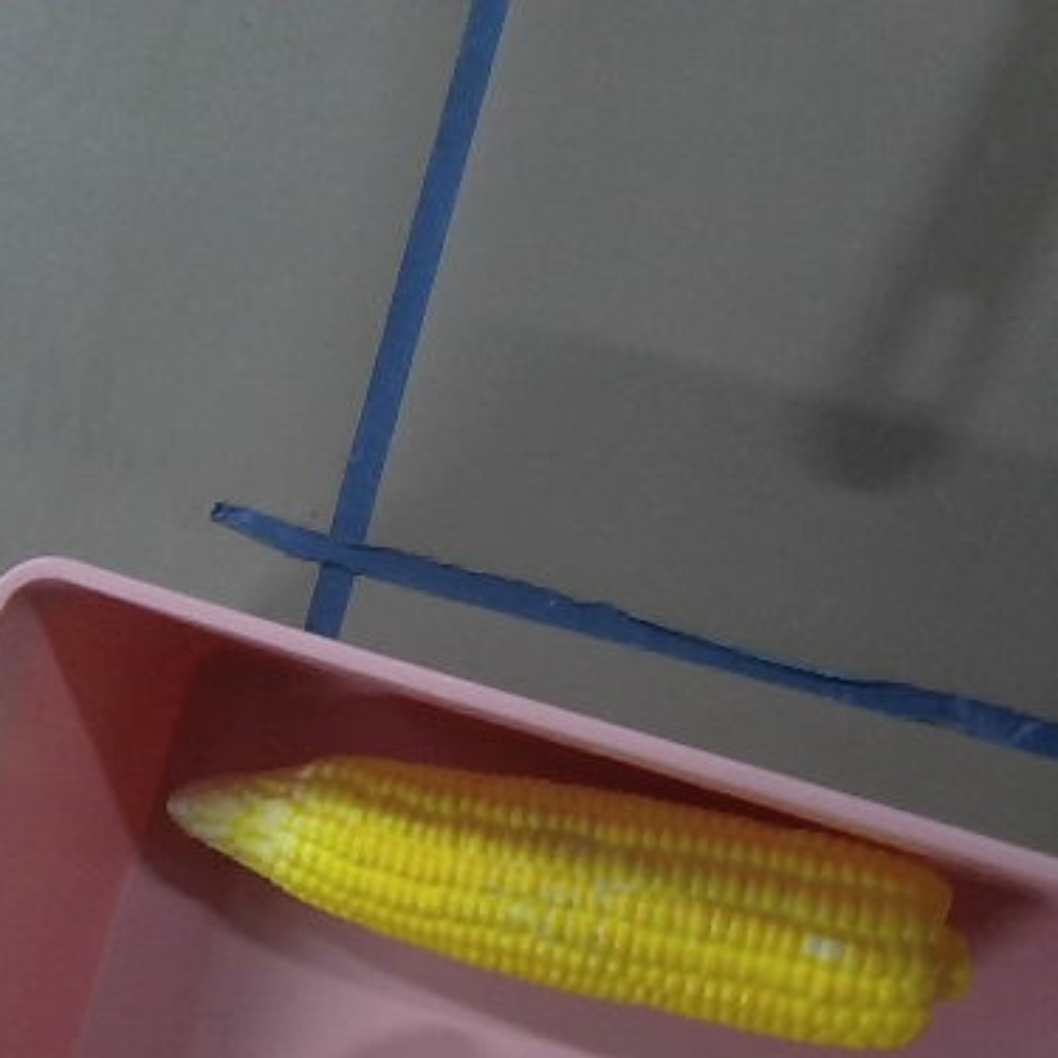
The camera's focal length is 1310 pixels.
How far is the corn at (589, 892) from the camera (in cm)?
30.5
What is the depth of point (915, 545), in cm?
32.8
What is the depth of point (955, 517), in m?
0.327
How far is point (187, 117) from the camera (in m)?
0.358
